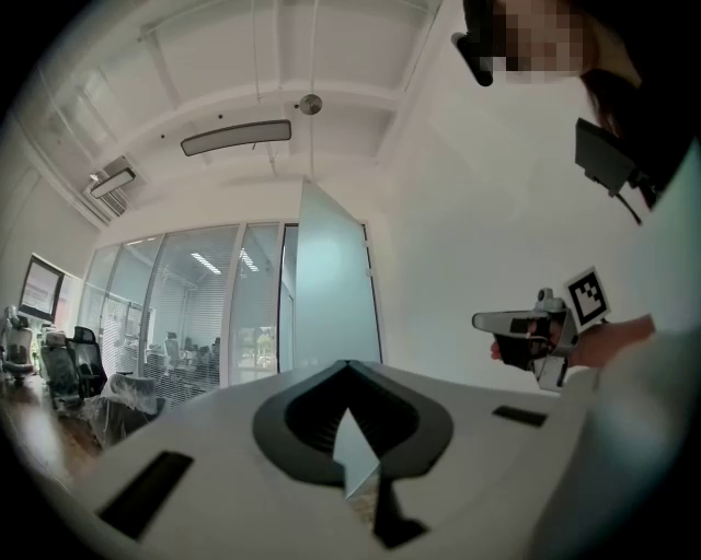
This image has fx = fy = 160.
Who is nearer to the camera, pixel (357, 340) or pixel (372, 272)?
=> Pixel (357, 340) is in front.
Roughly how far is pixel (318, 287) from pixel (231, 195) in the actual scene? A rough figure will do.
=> It comes to 190 centimetres.
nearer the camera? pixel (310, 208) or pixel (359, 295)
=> Pixel (310, 208) is nearer.
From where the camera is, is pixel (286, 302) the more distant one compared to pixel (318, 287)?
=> Yes
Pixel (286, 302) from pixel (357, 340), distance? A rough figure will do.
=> My estimate is 74 centimetres.
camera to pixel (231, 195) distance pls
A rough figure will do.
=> It's about 172 centimetres away.
